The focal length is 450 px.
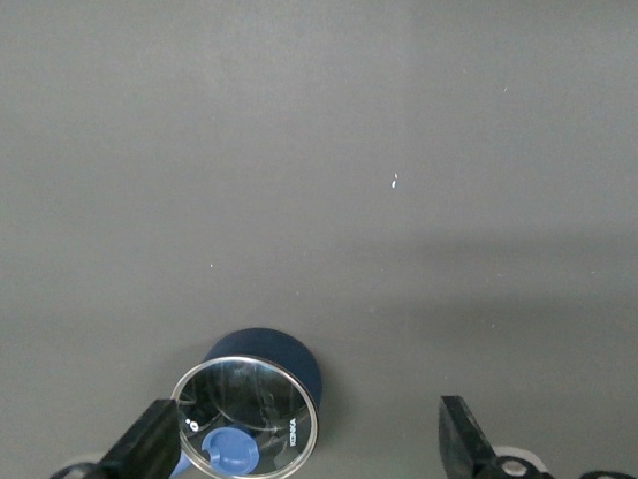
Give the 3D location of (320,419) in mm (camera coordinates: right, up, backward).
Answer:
(3, -242, -587)

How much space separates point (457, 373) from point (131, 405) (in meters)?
0.442

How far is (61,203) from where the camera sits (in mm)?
551

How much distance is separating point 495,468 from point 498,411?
518 mm

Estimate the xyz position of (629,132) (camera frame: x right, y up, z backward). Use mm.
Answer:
(327, 112, -457)

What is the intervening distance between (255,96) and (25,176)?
0.975ft

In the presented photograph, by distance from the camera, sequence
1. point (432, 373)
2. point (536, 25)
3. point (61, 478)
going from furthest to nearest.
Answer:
point (432, 373) → point (536, 25) → point (61, 478)

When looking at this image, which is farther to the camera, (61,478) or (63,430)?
(63,430)

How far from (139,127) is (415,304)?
14.92 inches

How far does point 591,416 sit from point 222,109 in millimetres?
585

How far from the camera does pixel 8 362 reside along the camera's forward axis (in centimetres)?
61.8

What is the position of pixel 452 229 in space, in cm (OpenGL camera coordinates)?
(15.2, 1.1, -50.4)

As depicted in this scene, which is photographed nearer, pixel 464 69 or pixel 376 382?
pixel 464 69

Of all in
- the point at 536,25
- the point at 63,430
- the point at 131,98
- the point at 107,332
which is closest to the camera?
the point at 536,25

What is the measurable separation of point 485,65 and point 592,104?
0.120 metres

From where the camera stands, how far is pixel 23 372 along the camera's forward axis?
0.620 m

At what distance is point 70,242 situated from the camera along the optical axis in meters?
0.563

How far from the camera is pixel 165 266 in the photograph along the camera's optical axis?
1.827 feet

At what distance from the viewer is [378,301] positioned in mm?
536

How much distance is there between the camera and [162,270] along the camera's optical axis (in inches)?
21.98

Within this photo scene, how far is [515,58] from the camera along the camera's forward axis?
45.4 cm

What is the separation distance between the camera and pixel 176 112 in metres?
0.508

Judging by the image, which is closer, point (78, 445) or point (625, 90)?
point (625, 90)
